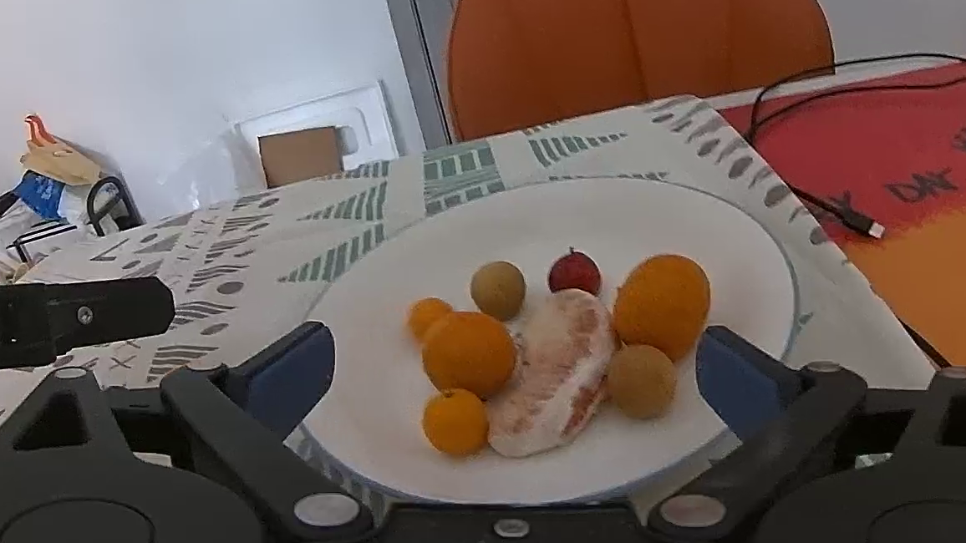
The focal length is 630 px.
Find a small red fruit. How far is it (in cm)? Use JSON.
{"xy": [570, 272], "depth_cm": 27.9}
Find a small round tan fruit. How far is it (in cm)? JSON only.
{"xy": [640, 378], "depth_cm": 20.4}
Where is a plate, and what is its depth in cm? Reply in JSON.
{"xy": [366, 423], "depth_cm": 21.8}
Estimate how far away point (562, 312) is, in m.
0.253
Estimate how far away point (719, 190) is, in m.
0.347
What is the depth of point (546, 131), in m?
0.502
